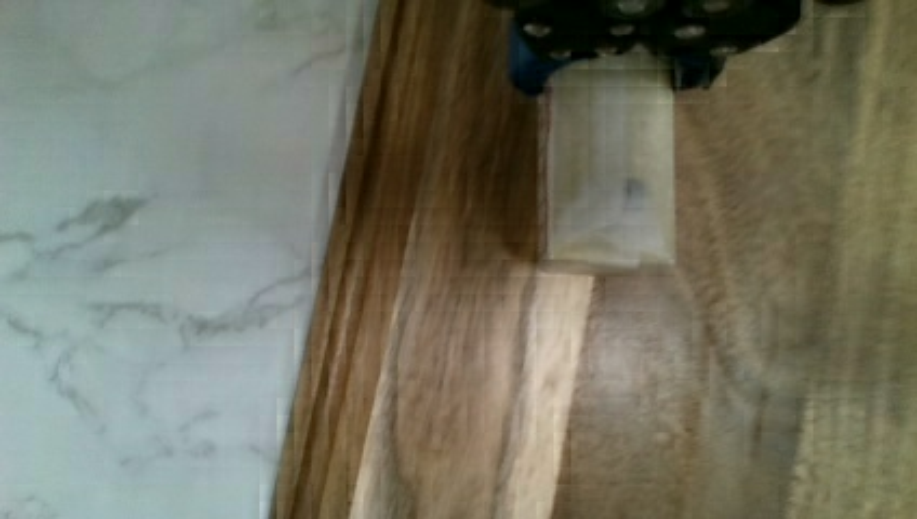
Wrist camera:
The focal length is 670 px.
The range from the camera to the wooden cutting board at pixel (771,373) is 21.7 centimetres.
